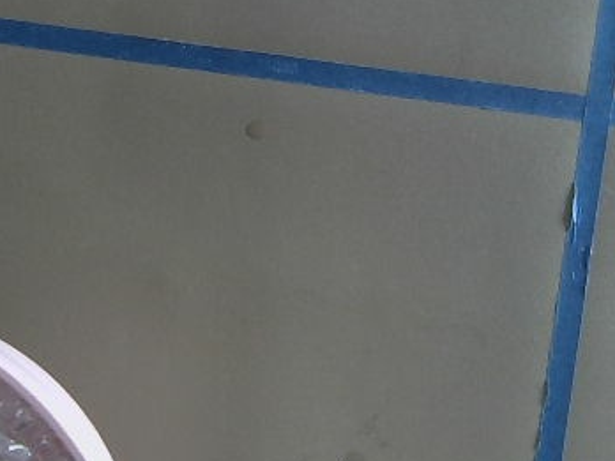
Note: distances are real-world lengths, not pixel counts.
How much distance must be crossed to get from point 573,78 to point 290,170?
0.114 meters

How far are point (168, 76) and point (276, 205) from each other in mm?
66

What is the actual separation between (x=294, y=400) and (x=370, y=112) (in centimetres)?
11.6

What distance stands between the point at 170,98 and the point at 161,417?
0.125 metres

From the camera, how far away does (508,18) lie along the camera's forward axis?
0.317m

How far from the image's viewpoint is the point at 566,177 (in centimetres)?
32.0

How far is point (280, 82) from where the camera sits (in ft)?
1.039

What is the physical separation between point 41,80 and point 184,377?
0.130m

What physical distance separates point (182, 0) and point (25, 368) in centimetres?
15.4

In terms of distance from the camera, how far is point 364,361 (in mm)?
322

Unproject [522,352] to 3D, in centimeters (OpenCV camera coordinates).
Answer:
(8.2, 4.6, 32.2)

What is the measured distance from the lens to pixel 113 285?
0.319 meters

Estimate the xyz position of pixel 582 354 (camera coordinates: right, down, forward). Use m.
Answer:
(0.104, 0.047, 0.323)

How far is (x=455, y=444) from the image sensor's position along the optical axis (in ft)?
1.061

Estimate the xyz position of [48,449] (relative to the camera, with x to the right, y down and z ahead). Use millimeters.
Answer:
(-90, 76, 285)

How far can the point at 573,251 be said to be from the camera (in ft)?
1.054

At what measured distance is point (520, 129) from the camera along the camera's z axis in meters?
0.319

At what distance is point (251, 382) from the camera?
321 millimetres
